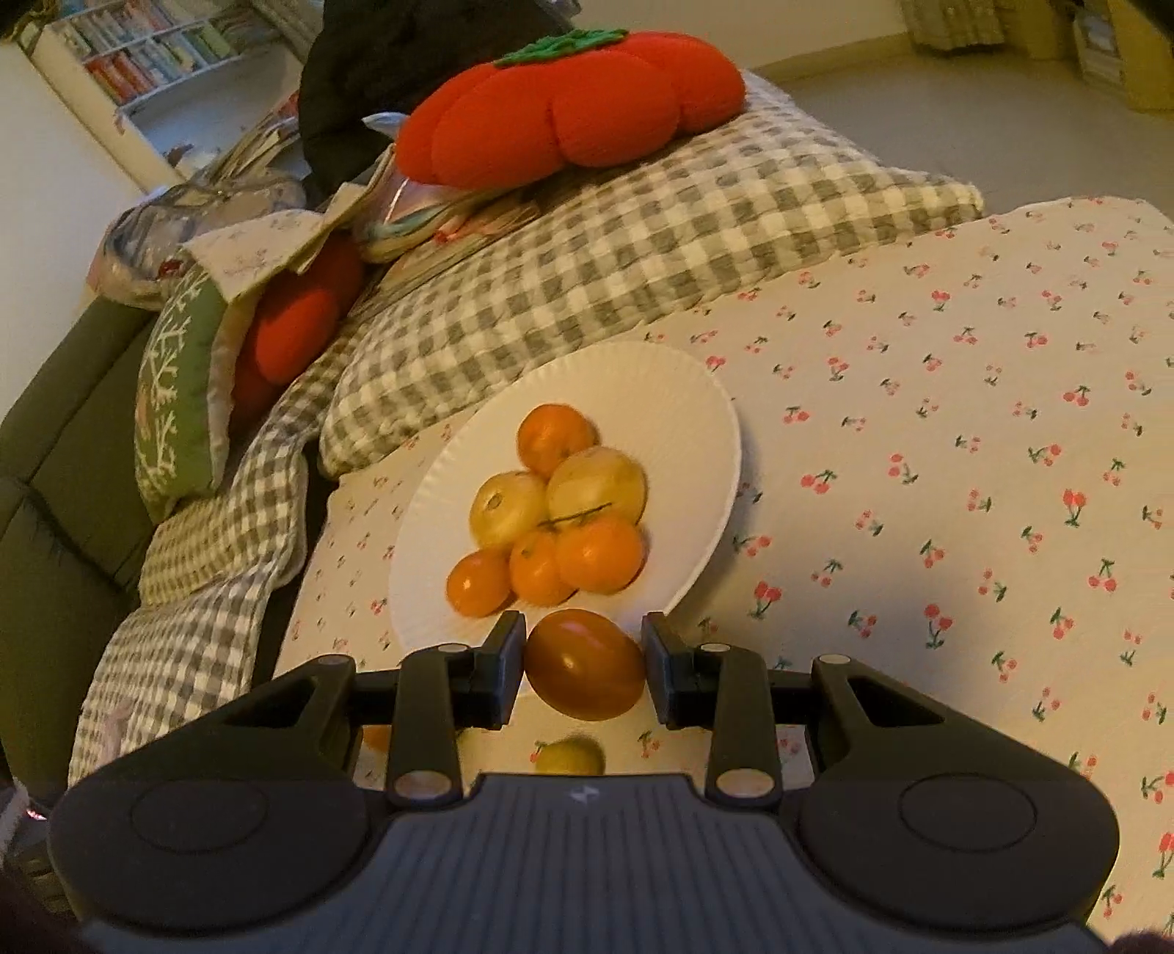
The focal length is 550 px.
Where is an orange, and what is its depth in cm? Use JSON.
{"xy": [585, 665], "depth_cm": 12.8}
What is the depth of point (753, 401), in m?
0.29
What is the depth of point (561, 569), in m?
0.24
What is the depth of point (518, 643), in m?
0.12
